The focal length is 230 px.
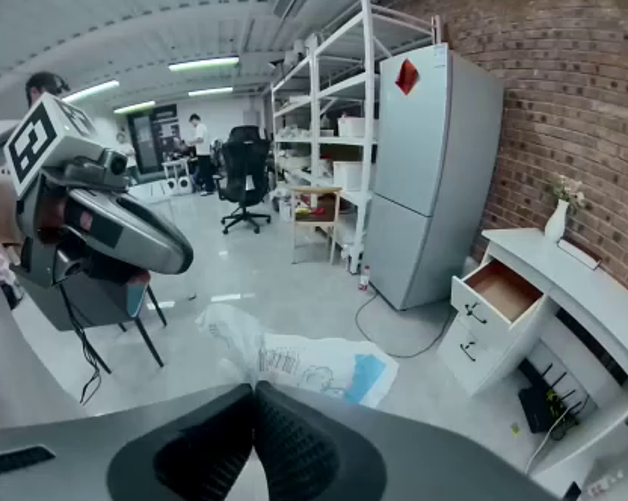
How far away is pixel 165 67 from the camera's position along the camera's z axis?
3647 millimetres

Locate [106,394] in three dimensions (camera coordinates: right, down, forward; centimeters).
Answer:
(-114.9, 84.9, 81.8)

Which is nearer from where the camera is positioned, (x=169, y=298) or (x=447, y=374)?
(x=447, y=374)

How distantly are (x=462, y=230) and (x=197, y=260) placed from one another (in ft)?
7.775

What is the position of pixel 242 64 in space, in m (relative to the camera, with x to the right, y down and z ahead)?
(-1.477, -4.635, 4.625)

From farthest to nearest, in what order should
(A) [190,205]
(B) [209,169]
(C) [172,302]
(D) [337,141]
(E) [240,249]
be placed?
(B) [209,169] > (A) [190,205] > (E) [240,249] > (D) [337,141] > (C) [172,302]

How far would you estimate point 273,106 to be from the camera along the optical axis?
396.0cm

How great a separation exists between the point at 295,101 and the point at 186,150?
3.449 metres

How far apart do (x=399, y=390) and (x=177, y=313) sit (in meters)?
1.602

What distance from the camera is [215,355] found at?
48.79 inches

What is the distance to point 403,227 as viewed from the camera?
1568 millimetres

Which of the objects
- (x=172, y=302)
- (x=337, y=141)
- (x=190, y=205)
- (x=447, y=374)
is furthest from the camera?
(x=190, y=205)

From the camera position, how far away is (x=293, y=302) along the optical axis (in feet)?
5.792

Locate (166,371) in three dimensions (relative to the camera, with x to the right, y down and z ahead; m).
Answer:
(-0.843, 0.735, 1.061)

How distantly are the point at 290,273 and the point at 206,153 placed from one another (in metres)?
4.128

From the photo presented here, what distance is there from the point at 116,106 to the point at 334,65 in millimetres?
5721

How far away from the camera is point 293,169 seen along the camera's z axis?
3436 mm

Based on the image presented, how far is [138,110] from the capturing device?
4371 mm

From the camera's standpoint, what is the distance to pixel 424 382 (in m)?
1.240

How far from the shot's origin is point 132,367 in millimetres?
1021

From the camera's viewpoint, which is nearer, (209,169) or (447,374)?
(447,374)

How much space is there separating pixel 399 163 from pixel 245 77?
5940mm

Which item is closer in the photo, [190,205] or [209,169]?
[190,205]
